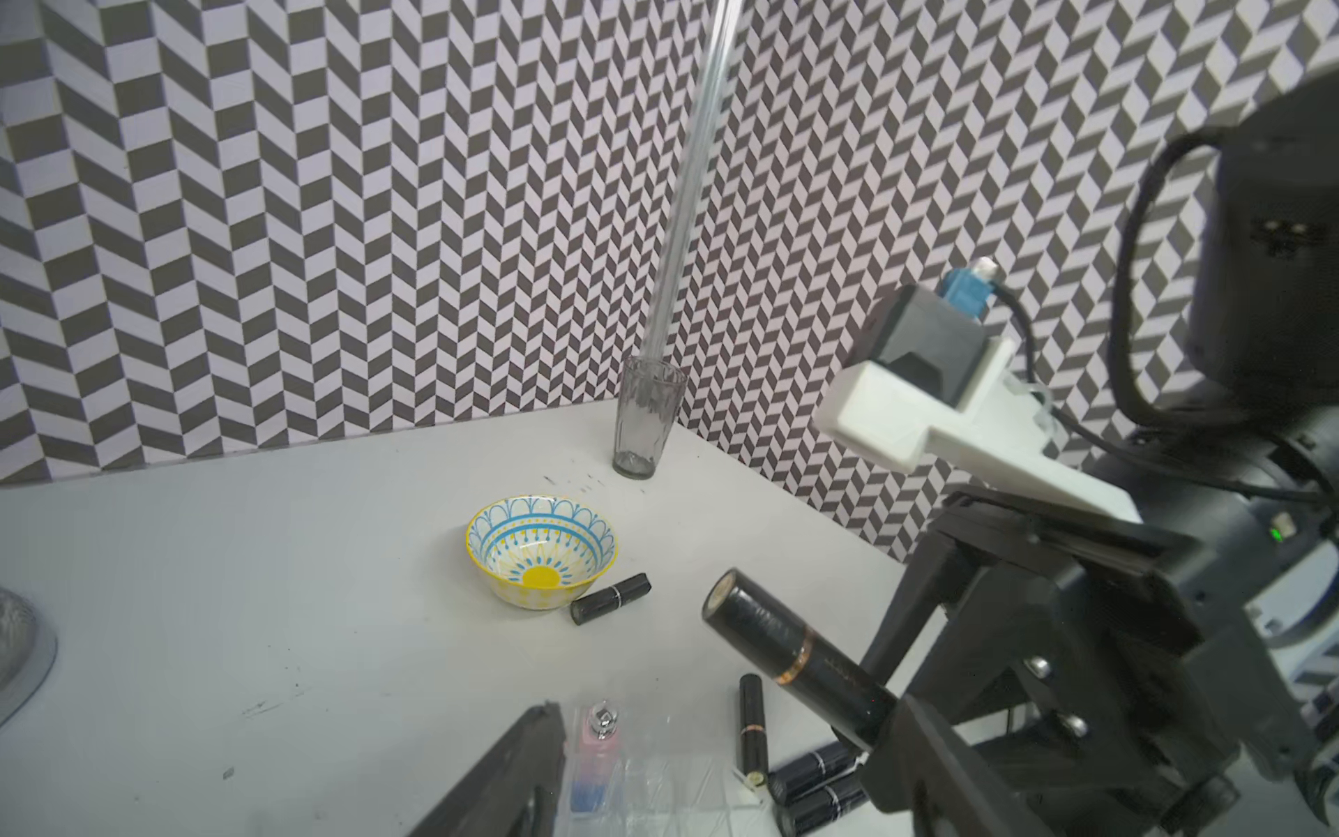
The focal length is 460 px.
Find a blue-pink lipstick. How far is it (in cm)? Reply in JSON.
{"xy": [598, 754], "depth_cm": 31.6}
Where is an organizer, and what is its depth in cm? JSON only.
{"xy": [674, 790], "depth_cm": 31.2}
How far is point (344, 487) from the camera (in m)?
0.446
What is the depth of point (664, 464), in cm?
68.3
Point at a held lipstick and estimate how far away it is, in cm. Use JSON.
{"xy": [790, 653], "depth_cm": 13.2}
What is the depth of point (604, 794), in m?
0.298
